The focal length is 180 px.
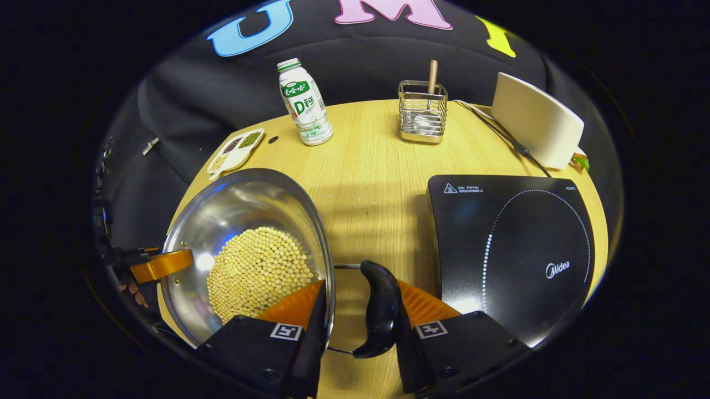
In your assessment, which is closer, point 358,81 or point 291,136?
point 291,136

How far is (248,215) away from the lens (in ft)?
0.69

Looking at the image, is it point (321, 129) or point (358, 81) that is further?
point (358, 81)

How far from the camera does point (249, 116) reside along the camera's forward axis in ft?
1.64

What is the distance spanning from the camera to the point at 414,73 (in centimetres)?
41.1

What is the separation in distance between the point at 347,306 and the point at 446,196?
156mm

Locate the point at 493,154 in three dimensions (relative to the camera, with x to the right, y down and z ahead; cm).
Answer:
(24.8, -10.2, 23.7)

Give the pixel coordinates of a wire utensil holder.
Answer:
[421, 113]

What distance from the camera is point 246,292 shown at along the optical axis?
0.534 ft

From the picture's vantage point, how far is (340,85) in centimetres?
46.6

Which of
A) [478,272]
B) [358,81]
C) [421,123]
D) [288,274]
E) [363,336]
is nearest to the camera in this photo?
[478,272]

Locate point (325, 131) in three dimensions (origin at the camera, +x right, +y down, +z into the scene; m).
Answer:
(-0.057, -0.157, 0.309)

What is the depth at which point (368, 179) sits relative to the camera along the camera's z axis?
24.8 centimetres

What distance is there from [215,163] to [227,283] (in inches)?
14.70

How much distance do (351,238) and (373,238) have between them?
0.02 m

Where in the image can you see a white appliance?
(535, 119)

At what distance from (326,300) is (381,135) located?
1.010ft

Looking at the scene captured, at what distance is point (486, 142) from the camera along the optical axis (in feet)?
0.85

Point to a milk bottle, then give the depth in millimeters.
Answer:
[304, 105], 245 millimeters

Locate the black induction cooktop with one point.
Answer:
(510,239)

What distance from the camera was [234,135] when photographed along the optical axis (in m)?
0.49
